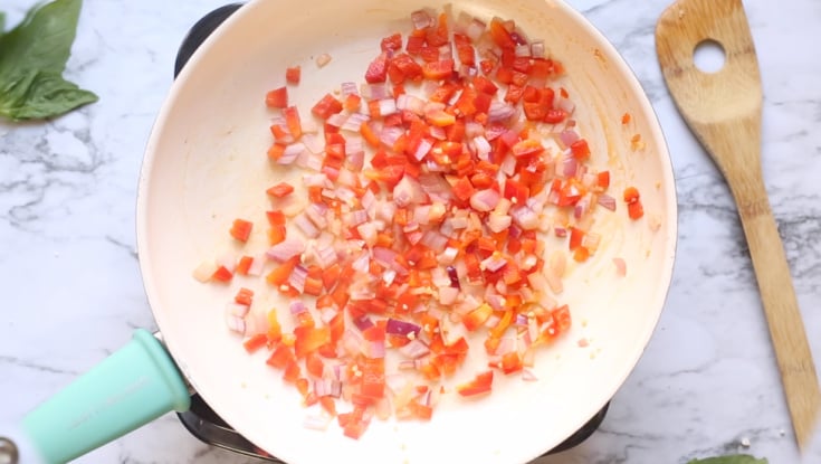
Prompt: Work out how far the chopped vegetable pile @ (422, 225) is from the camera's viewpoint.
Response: 71.1 centimetres

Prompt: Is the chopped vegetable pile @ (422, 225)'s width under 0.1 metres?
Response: No

